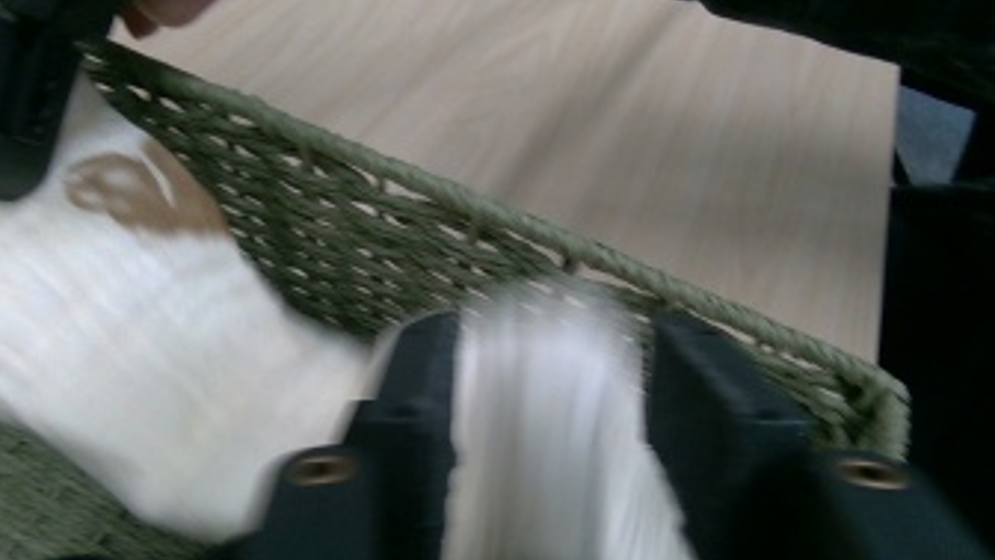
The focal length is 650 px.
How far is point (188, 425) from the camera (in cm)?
16.1
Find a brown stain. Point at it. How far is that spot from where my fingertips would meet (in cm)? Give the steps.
Where the fingertips would meet: pixel (552, 368), depth ≈ 11.4 cm
Brown stain: pixel (111, 182), depth ≈ 16.2 cm
Ahead = object depth - fingertip depth = 16.2 - 11.4 = 4.8 cm
Right of the fingertips ≈ -10.8 cm
Down from the fingertips ≈ -4.4 cm
Straight-line distance = √(ahead² + right² + down²) = √(4.8² + (-10.8)² + (-4.4)²) = 12.6 cm
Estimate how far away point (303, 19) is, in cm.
40.5
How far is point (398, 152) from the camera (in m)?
0.348
